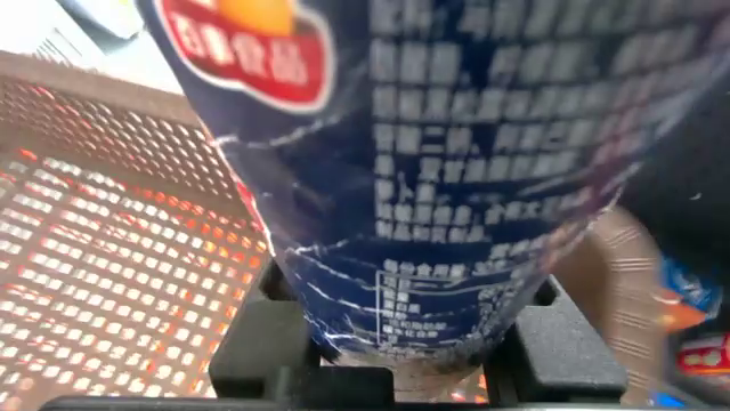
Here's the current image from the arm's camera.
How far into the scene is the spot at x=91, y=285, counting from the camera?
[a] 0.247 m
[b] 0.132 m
a
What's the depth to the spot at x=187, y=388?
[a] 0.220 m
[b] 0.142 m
a
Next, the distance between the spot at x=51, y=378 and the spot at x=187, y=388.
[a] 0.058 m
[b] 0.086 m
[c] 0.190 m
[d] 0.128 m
b
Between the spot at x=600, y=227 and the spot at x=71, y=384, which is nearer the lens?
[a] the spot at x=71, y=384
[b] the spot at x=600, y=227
b
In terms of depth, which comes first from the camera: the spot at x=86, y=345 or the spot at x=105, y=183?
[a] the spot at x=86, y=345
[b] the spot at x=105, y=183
a
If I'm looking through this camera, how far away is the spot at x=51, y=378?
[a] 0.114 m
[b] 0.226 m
b
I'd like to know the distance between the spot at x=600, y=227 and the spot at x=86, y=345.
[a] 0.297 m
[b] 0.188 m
a
